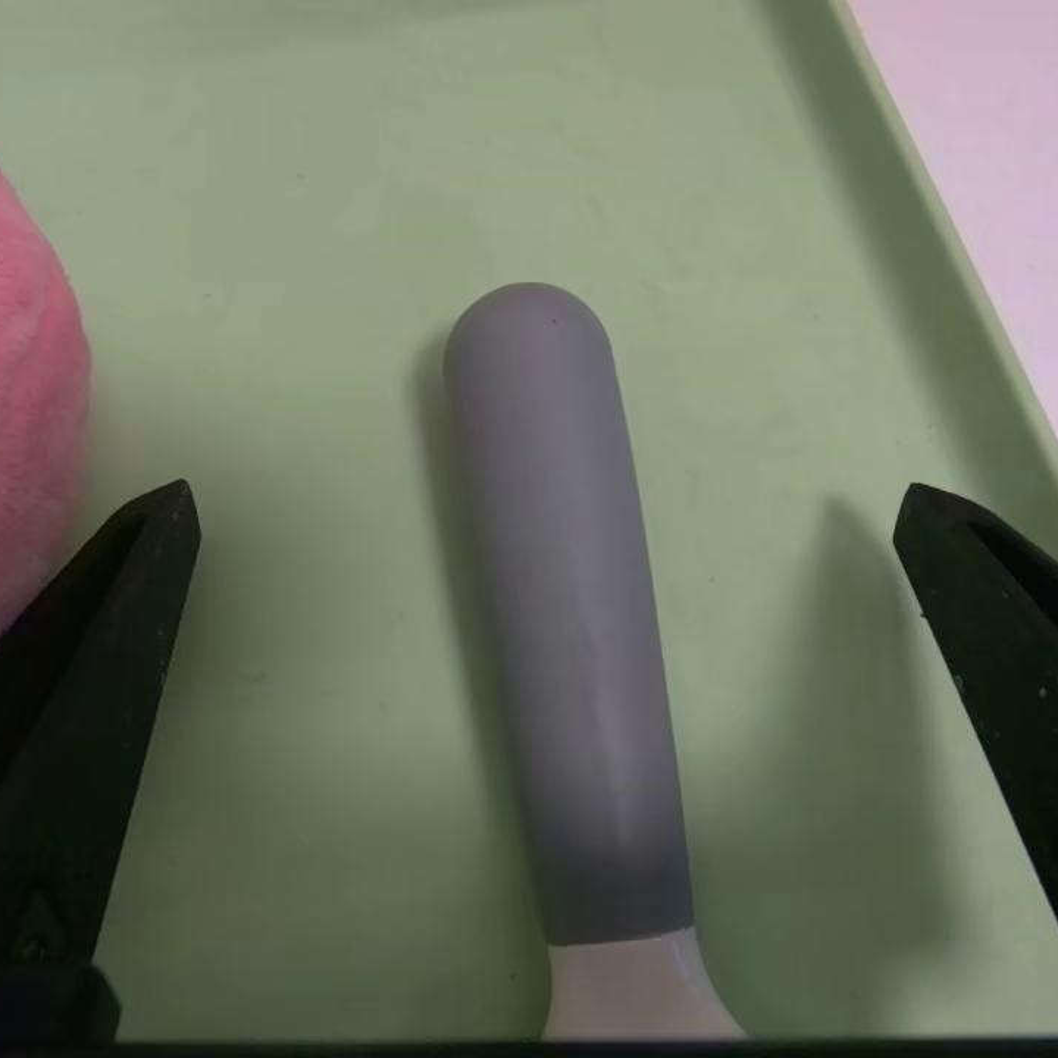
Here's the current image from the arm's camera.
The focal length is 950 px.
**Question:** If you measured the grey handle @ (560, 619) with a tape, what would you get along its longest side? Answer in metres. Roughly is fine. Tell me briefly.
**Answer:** It's 0.08m long.

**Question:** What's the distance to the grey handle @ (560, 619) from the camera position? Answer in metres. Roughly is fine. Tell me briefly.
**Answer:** Around 0.12m.

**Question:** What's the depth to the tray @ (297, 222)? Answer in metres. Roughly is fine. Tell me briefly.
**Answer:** The tray @ (297, 222) sits about 0.16m away.

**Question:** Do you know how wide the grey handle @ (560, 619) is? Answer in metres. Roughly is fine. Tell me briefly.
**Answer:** Something like 0.02m.

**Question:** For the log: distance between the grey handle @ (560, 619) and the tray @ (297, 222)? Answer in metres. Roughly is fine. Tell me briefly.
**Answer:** Approximately 0.09m.

